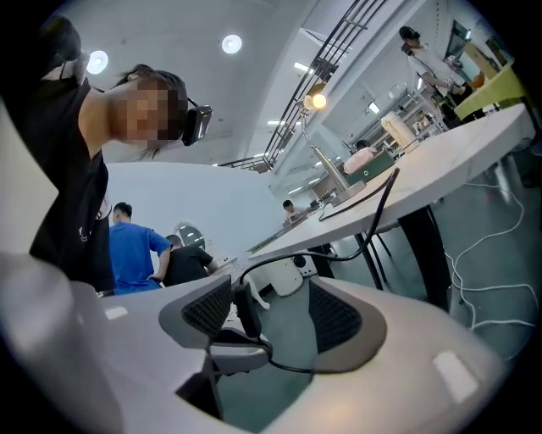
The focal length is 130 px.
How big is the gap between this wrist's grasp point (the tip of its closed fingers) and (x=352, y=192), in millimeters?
404

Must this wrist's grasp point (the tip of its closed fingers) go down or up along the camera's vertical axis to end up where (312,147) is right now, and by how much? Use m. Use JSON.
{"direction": "up", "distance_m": 0.319}

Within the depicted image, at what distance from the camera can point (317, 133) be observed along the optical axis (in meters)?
2.928

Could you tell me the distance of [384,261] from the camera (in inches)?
34.91

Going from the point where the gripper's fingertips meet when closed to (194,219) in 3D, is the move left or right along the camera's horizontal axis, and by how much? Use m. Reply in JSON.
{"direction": "left", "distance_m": 1.121}

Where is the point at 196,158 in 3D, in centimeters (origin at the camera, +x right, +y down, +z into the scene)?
(-357.5, -279.9, 565.8)

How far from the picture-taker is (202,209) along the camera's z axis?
1.919 m

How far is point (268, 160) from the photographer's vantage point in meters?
5.141

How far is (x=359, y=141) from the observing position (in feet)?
4.156

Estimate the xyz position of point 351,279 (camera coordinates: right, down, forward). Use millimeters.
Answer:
(777, 615, 1013)

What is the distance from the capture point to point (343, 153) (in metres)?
2.484

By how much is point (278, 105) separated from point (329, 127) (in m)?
3.303

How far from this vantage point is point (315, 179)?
7.233 meters

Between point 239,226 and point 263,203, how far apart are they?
2.225ft

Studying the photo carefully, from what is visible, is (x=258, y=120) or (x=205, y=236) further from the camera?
(x=258, y=120)

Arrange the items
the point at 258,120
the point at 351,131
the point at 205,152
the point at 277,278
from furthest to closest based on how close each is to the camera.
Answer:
the point at 205,152 > the point at 258,120 > the point at 351,131 > the point at 277,278

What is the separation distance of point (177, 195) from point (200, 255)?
4.528 ft

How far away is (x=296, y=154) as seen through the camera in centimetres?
357.7

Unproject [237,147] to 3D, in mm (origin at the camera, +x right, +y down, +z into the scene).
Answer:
(-1591, -3410, 6114)

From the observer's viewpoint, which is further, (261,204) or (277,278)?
(261,204)

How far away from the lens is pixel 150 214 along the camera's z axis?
1522 mm

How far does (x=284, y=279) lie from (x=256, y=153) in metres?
7.282

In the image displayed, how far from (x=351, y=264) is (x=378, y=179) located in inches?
49.38

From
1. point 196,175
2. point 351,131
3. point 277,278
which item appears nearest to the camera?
point 277,278

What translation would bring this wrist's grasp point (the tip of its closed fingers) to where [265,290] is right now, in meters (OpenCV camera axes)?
(-0.039, 1.148, 1.744)

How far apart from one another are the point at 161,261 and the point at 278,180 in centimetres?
442.1
